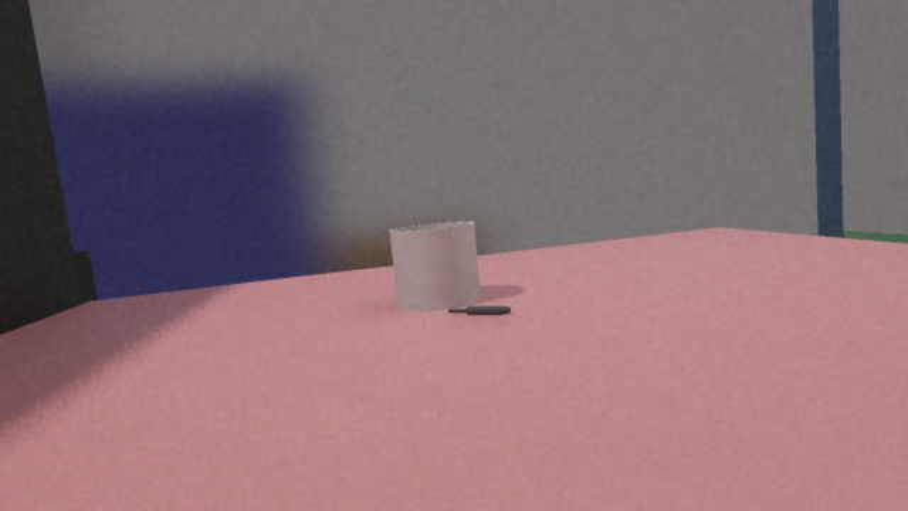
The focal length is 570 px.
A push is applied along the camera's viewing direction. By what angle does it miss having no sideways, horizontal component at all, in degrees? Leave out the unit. 83
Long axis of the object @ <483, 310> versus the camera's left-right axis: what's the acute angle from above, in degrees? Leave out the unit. 21
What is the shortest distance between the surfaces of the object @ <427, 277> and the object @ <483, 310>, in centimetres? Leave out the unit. 2.4
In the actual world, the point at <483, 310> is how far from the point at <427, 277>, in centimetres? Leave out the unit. 6.7
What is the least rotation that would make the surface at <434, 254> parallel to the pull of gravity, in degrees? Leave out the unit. 0
